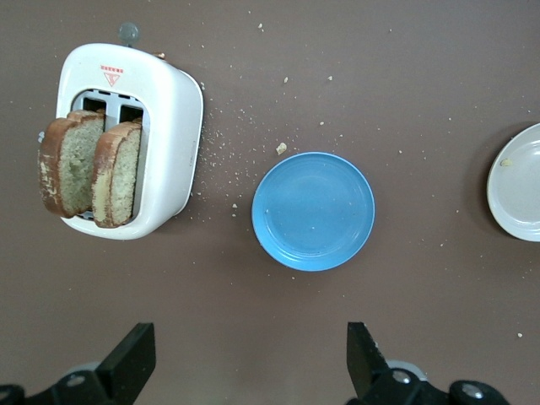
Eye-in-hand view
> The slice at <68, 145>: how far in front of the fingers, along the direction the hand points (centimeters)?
15.8cm
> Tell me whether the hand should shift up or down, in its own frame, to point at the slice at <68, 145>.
Up
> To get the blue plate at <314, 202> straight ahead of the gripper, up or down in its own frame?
Up
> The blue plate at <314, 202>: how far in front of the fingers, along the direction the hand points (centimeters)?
38.1cm
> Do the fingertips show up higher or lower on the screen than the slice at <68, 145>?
Lower
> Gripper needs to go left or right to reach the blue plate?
Right
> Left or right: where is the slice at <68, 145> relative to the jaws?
Left
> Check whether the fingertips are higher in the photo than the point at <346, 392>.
Yes
